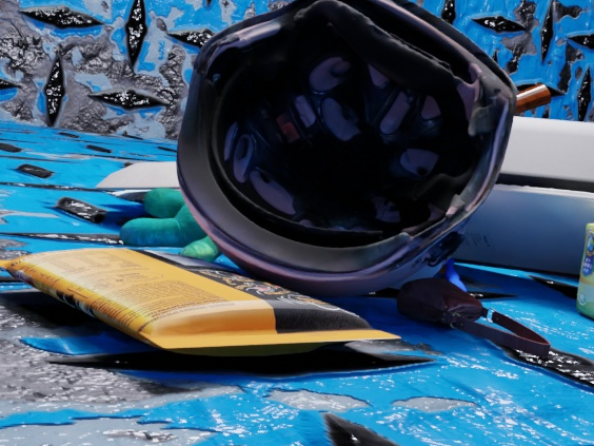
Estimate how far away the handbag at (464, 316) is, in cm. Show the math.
Edges: (396, 297), (549, 343)
Actual size ~ 11.1 cm
Size in pixels = sqrt((549 - 396)**2 + (343 - 297)**2) = 160 px
Focal length ~ 970 px
Depth = focal length * actual size / size in pixels = 970 * 11.1 / 160 = 67.3 cm
